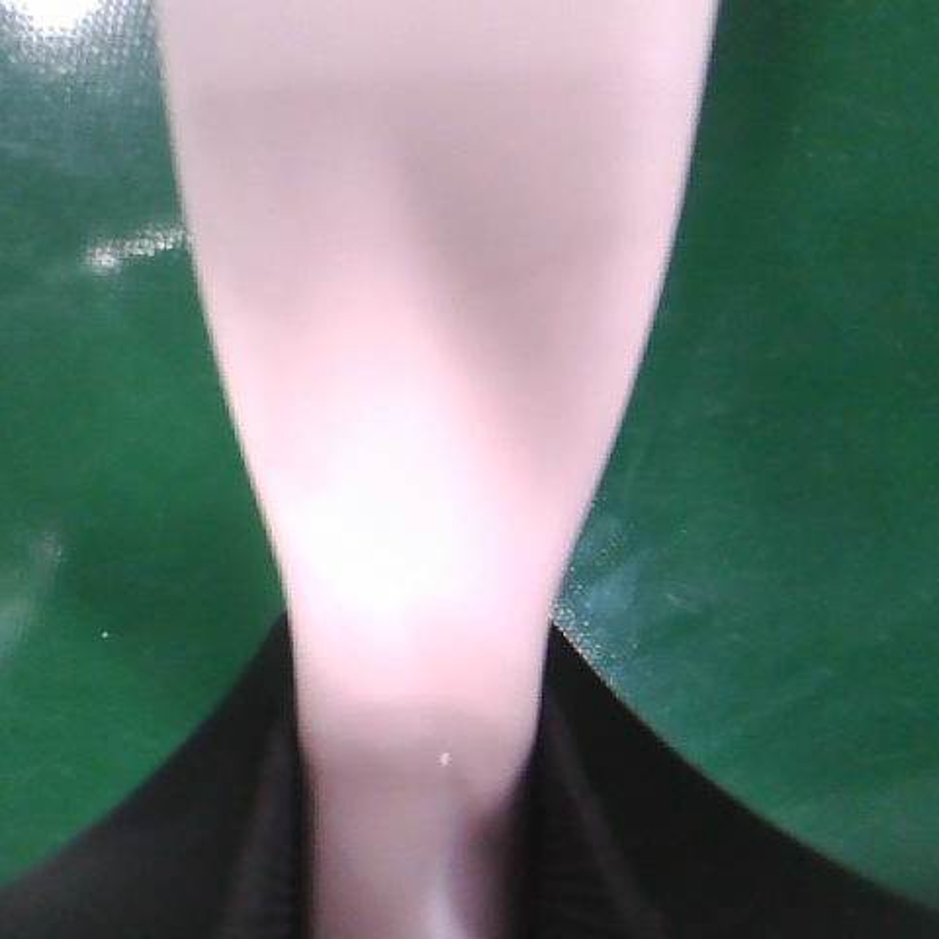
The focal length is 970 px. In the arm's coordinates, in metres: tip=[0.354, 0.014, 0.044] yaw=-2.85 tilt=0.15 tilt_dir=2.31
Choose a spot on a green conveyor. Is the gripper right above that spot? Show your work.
Green conveyor: at (28, 585)
Where the gripper would land: (406, 678)
Gap right in the picture ≈ -0.058 m
Gap up in the picture ≈ -0.016 m (measured in the arm's xy plane; from this camera angle, the point appears above the landing spot)
Picture right, in the arm's axes = (cos(yaw), sin(yaw)) = (cos(-2.85), sin(-2.85)) = (-0.958, -0.287)
Picture up, in the arm's axes = (-sin(yaw), cos(yaw)) = (0.287, -0.958)
Move = gap right · picture right + gap up · picture up = -0.058 · (-0.958, -0.287) + (-0.016) · (0.287, -0.958) = (0.051, 0.032) m
New position = tip + move = (0.354, 0.014) + (0.051, 0.032) = (0.405, 0.046) m
Distance to move = √(0.051² + 0.032²) = 0.060 m
Lined up (within 0.02 m)? 0.060 ≥ 0.02, so no
